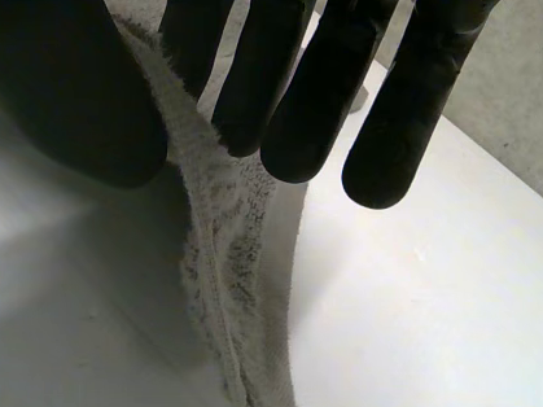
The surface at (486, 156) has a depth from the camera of 58.6 cm.
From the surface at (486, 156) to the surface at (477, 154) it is 1.8 cm.
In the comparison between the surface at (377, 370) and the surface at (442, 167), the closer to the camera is the surface at (377, 370).
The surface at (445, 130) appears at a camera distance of 57.4 cm.
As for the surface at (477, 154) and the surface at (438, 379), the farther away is the surface at (477, 154).
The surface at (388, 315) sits 32.7 cm from the camera.
